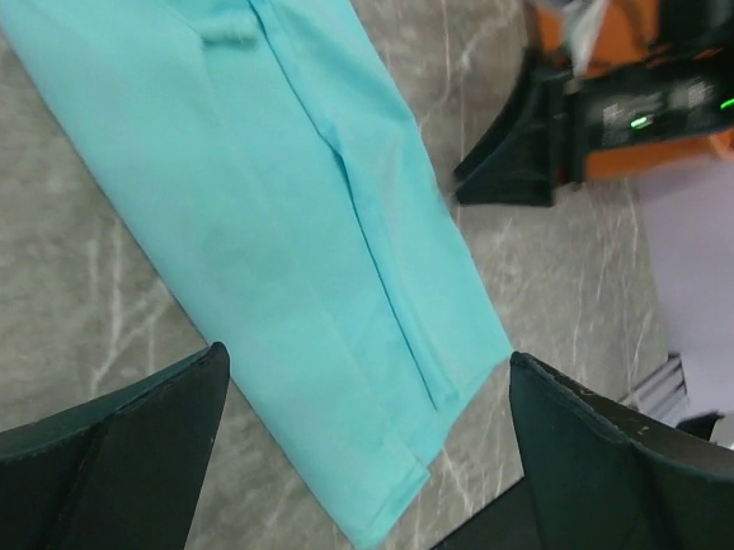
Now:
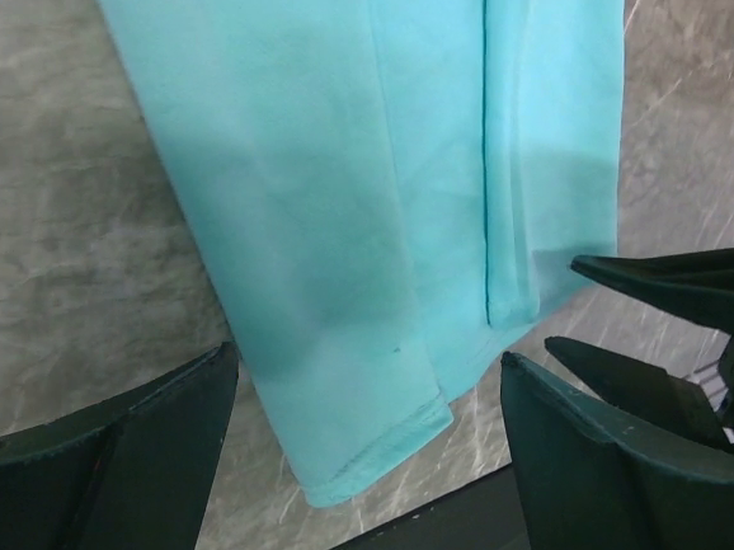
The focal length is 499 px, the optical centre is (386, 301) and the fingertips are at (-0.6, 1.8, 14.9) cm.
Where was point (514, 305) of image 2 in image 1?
[446, 393]
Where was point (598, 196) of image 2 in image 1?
[478, 311]
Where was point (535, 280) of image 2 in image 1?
[453, 375]
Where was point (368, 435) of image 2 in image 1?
[380, 497]
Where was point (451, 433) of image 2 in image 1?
[439, 486]
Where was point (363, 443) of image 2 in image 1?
[379, 503]
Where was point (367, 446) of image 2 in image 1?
[382, 504]
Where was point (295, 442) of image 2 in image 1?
[338, 512]
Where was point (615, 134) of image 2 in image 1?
[474, 275]
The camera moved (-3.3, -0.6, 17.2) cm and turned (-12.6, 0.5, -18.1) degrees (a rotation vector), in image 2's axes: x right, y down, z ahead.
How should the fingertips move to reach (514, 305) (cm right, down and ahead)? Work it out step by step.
In image 1: (446, 393)
Lens distortion: small
Without the rotation = (446, 393) rotated by (12.6, -0.5, 18.1) degrees = (427, 297)
Shift in x = 427 − 514 = -87 px
Pixels from centre = 427 − 386 = 41 px
Depth = (focal length × move right − pixels from centre × move ahead) ÷ shift = (499 × (-3.3) − 41 × 17.2) ÷ (-87) = (-1646.7 − 705.2) ÷ (-87) = -2351.9 ÷ (-87) = 27.0 cm
Right of the camera = (x − centre x) × depth ÷ focal length = (514 − 386) × 27.0 ÷ 499 = 6.9 cm
Down from the camera = (y − centre y) × depth ÷ focal length = (305 − 301) × 27.0 ÷ 499 = 0.2 cm
From the fingertips = (right, down, depth) − fingertips = (6.9, 0.2, 27.0) − (-0.6, 1.8, 14.9) = (7.5, -1.6, 12.1) cm
Would closing now pinch that exact spot? no
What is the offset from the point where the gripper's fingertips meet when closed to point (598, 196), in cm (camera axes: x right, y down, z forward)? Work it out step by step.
In image 1: (478, 311)
Lens distortion: small
Without the rotation = (478, 311) rotated by (12.6, -0.5, 18.1) degrees = (484, 230)
Shift in x = 484 − 598 = -114 px
Pixels from centre = 484 − 386 = 98 px
Depth = (focal length × move right − pixels from centre × move ahead) ÷ shift = (499 × (-3.3) − 98 × 17.2) ÷ (-114) = (-1646.7 − 1685.6) ÷ (-114) = -3332.3 ÷ (-114) = 29.2 cm
Right of the camera ≈ 12.6 cm
Down from the camera ≈ -6.2 cm
From the fingertips = (right, down, depth) − fingertips = (12.6, -6.2, 29.2) − (-0.6, 1.8, 14.9) = (13.2, -8.0, 14.3) cm
Would closing now pinch that exact spot? no
